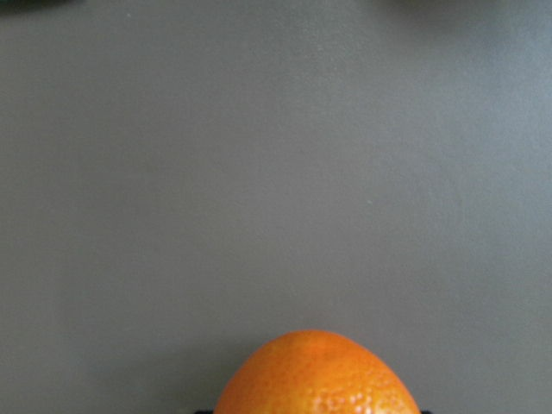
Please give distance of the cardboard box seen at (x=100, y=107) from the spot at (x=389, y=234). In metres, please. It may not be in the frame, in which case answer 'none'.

none

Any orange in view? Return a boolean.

True

